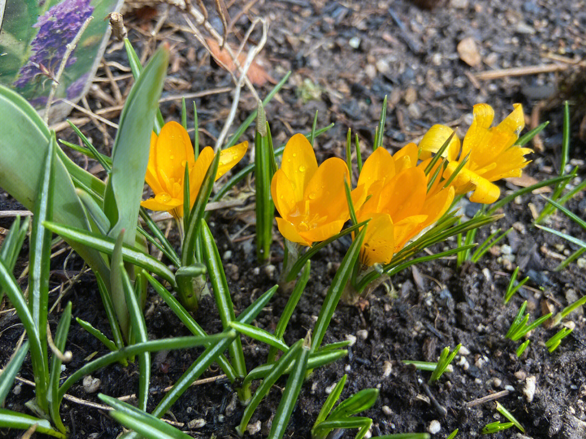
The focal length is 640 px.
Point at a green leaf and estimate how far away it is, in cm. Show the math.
Location: (133, 147)
Endpoints: (114, 235), (160, 47)
Size in pixels = √((160 - 114)² + (235 - 47)²) = 194 px
Real size ≈ 6.4 cm
Depth = focal length · real size / size in pixels = 640 · 6.4 / 194 = 21.1 cm
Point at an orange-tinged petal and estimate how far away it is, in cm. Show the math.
Location: (299, 163)
Endpoints: (298, 134), (299, 200)
Size in pixels = √((299 - 298)² + (200 - 134)²) = 66 px
Real size ≈ 2.6 cm
Depth = focal length · real size / size in pixels = 640 · 2.6 / 66 = 25.2 cm
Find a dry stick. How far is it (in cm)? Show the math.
Location: (240, 83)
Endpoints: (216, 150), (264, 19)
Size in pixels = √((264 - 216)² + (150 - 19)²) = 140 px
Real size ≈ 7.5 cm
Depth = focal length · real size / size in pixels = 640 · 7.5 / 140 = 34.3 cm
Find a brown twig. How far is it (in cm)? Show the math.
Location: (487, 399)
Endpoints: (466, 405), (508, 392)
Size in pixels = √((508 - 466)² + (405 - 392)²) = 44 px
Real size ≈ 2.0 cm
Depth = focal length · real size / size in pixels = 640 · 2.0 / 44 = 29.1 cm
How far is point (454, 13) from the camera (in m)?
0.48
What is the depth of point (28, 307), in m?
0.23
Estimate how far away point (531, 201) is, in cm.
36.1
